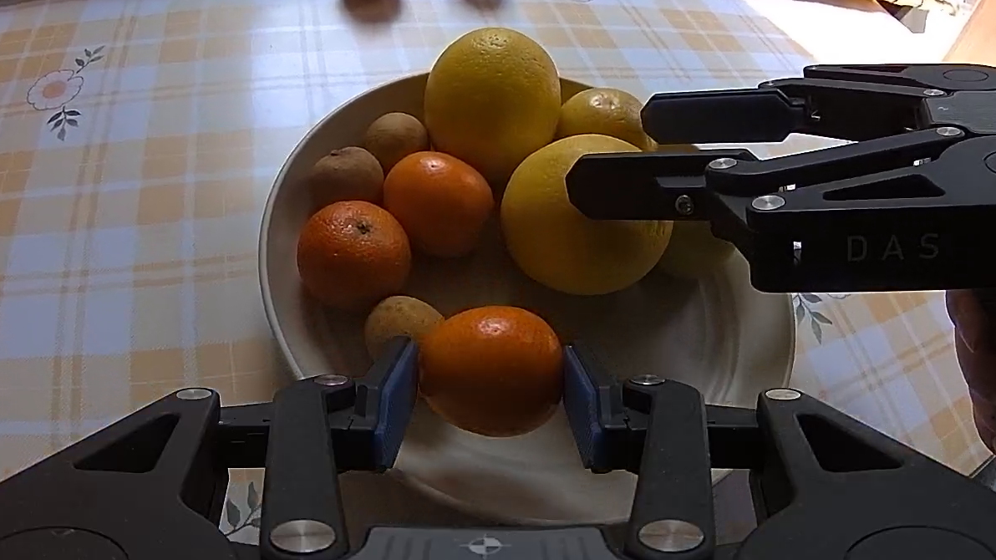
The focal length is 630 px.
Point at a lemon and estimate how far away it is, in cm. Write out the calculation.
Position in the image: (574, 256)
Edge pixels: (547, 146), (614, 290)
Span in the image = √((614 - 547)² + (290 - 146)²) = 159 px
Actual span ≈ 5.1 cm
Distance = focal length × actual span / span in the image = 630 × 5.1 / 159 = 20.2 cm
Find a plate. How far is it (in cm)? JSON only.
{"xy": [713, 334], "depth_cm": 22.6}
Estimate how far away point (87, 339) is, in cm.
18.0
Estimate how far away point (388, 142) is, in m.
0.23
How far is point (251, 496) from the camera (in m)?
0.16
